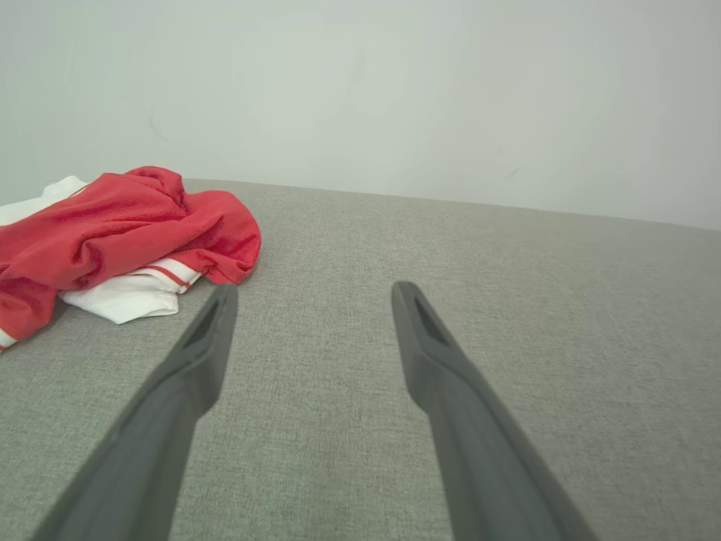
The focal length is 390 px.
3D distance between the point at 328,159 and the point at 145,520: 61.2 cm
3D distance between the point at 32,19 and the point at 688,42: 93.2 cm
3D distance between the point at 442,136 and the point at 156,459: 62.7 cm
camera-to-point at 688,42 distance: 57.0 cm
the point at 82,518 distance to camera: 4.6 cm
